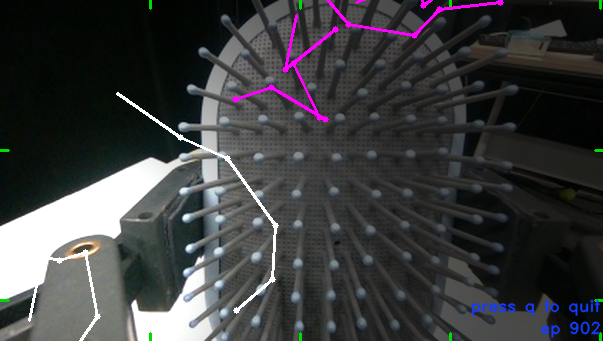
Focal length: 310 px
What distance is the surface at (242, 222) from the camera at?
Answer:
Around 0.089 m.
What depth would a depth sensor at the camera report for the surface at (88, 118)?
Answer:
Estimated at 0.989 m.
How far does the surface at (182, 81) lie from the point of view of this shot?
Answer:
I'd say 1.303 m.
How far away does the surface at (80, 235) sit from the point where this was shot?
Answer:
Maybe 0.318 m.
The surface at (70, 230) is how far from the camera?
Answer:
Close to 0.324 m.
